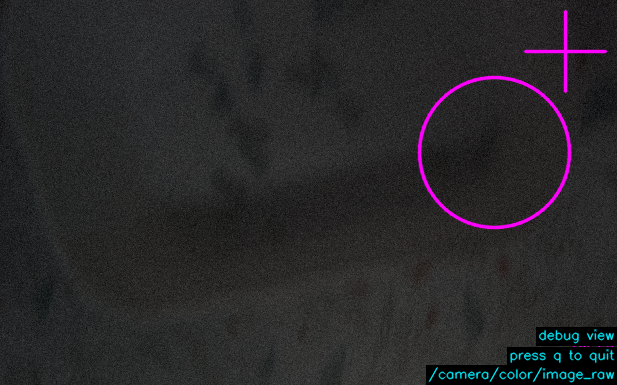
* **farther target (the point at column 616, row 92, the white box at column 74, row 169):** The white box at column 74, row 169
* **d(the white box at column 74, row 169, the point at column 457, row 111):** 8.2 inches
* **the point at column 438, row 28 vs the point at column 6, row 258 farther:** The point at column 6, row 258
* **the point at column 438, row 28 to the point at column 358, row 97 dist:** 2.1 inches
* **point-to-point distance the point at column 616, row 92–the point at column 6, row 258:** 16.8 inches
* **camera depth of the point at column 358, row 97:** 8.3 inches
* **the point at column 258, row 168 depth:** 9.3 inches
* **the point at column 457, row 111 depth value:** 7.5 inches
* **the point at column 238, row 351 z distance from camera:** 9.9 inches
